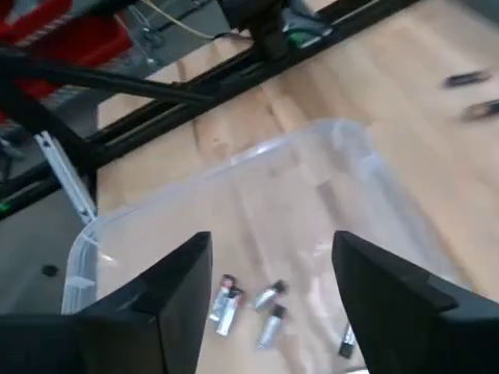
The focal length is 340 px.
How far is it from the fingertips to the small battery at 235,296? Measure in mm. Return JSON. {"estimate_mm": 281}
